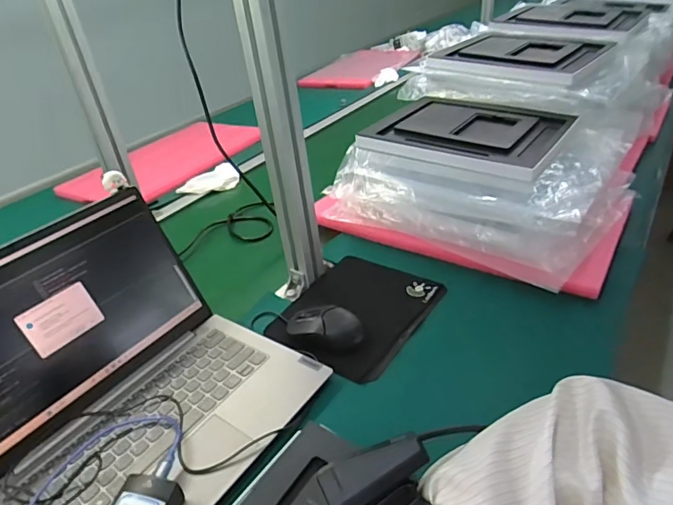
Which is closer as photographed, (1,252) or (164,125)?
(1,252)

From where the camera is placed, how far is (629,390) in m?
0.30

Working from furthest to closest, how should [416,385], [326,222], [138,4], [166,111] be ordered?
[166,111] > [138,4] > [326,222] > [416,385]

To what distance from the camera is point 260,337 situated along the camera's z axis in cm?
62.9

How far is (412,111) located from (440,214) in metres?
0.27

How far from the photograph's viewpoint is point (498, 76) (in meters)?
0.93

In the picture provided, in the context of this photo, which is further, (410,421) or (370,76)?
(370,76)

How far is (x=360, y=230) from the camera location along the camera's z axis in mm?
823

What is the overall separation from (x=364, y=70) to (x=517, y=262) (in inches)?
52.98

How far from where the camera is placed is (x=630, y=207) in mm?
762

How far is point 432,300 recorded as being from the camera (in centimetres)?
66.9

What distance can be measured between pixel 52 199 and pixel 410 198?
96.1 centimetres

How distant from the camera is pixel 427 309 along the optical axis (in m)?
0.65

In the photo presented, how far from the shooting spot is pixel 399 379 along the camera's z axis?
1.850 feet

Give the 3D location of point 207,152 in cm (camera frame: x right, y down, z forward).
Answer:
(-30.4, -23.4, 111.5)

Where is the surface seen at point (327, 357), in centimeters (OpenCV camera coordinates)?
(-1.1, 13.1, 59.2)

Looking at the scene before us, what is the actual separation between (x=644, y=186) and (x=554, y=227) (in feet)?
1.34

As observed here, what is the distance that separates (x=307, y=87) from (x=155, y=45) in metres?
0.55

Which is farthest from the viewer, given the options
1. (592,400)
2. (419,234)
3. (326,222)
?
(326,222)

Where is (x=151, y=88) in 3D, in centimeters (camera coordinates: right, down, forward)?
(-63.6, -56.5, 162.8)

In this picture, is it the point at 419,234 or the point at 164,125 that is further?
the point at 164,125

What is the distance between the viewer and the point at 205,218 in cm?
96.7

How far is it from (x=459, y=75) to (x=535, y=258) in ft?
1.62
